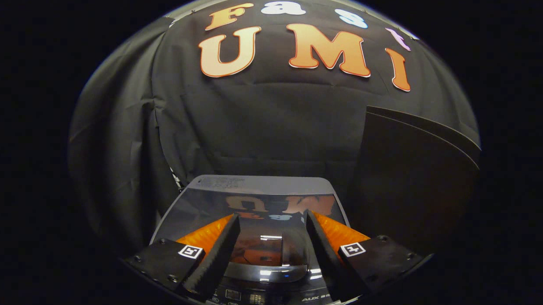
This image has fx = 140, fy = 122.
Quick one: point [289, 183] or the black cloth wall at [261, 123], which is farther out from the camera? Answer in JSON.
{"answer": "black cloth wall at [261, 123]"}
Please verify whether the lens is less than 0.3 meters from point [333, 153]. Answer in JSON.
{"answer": false}
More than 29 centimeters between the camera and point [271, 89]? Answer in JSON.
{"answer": true}
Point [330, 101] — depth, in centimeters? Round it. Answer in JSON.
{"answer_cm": 53}
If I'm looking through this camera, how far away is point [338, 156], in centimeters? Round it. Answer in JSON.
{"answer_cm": 63}
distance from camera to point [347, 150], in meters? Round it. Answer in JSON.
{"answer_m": 0.61}
